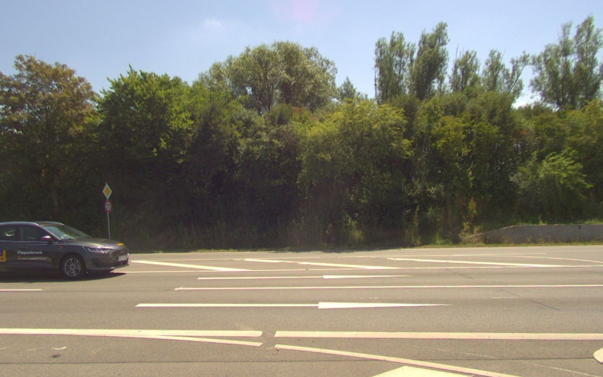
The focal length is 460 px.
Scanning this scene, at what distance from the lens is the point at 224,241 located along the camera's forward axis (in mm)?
22855

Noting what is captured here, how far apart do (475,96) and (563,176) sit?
7.85 metres

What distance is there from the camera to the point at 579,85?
3402cm

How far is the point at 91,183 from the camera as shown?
24366 millimetres

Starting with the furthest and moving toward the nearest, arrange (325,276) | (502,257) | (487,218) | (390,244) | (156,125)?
1. (156,125)
2. (487,218)
3. (390,244)
4. (502,257)
5. (325,276)

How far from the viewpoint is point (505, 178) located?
23.9 meters

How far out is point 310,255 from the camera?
18223 mm

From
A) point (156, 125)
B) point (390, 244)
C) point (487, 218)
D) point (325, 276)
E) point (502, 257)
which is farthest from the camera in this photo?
point (156, 125)

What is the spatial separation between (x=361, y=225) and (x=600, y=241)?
34.0 feet

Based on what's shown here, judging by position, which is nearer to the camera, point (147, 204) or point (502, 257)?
point (502, 257)

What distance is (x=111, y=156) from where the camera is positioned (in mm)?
23516

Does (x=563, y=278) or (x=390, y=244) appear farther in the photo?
(x=390, y=244)

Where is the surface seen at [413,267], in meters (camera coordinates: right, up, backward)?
(2.98, -2.07, -12.57)

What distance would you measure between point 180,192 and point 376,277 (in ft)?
53.2

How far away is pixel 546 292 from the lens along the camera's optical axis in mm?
7992

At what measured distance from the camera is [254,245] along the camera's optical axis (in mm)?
22619

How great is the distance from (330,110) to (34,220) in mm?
18397

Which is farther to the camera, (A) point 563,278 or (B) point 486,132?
(B) point 486,132

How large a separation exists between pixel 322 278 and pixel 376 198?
536 inches

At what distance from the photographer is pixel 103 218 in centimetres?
2405

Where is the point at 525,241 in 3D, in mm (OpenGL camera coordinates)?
(10142, -2381, -21771)

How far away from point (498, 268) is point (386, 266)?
9.13ft

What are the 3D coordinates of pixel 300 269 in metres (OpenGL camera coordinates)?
(-0.03, -2.17, -12.54)
